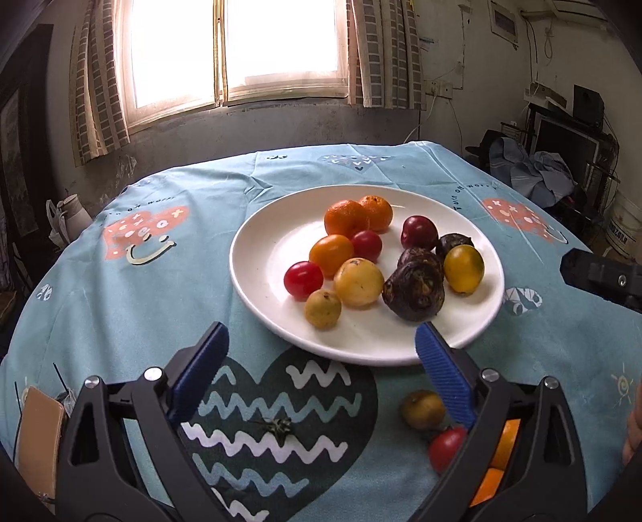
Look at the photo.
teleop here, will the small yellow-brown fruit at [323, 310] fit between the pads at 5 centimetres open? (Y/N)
Y.
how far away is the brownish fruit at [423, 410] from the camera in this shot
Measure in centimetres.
11.1 centimetres.
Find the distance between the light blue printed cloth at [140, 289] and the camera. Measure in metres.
0.204 metres.
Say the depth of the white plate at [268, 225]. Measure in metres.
0.262 metres.
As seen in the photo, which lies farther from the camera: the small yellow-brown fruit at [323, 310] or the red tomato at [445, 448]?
The small yellow-brown fruit.
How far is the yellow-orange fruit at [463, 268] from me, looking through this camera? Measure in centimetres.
18.2 centimetres.
